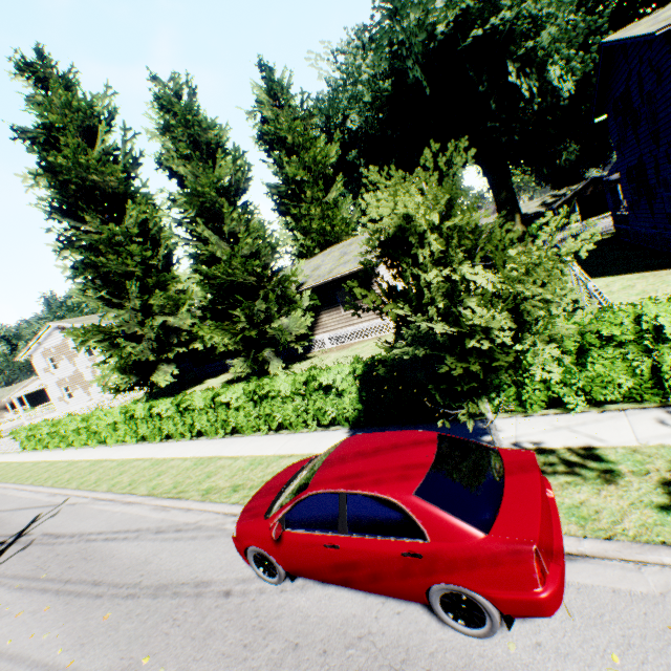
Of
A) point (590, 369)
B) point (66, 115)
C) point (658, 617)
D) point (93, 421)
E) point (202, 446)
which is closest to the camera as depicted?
point (658, 617)

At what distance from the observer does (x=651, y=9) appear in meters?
23.7

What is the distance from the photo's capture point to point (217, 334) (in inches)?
736

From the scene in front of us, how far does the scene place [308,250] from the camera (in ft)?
88.7

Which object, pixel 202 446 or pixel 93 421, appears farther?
pixel 93 421

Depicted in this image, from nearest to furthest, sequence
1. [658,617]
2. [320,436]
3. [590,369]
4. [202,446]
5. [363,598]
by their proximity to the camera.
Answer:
[658,617], [363,598], [590,369], [320,436], [202,446]

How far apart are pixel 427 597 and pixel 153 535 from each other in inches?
267

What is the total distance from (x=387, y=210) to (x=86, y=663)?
25.6ft

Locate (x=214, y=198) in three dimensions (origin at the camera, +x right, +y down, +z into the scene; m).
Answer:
(-6.67, -7.53, 18.47)

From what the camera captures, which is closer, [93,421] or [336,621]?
[336,621]

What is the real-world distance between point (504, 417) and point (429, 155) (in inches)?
219

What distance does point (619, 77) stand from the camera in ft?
53.5

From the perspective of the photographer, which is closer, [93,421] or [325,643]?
[325,643]

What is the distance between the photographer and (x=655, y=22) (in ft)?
39.4

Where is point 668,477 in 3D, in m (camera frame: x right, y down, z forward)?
(4.48, 1.91, 4.51)

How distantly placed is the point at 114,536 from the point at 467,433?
894cm

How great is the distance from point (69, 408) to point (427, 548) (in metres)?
45.8

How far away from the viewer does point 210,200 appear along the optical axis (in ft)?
61.4

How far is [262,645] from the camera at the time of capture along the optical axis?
14.2ft

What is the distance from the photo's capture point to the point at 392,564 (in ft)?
12.6

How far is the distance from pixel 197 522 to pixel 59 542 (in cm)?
477

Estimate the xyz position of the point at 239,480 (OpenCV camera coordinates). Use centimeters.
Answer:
(-249, 377, 871)

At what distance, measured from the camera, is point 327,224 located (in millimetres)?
24969
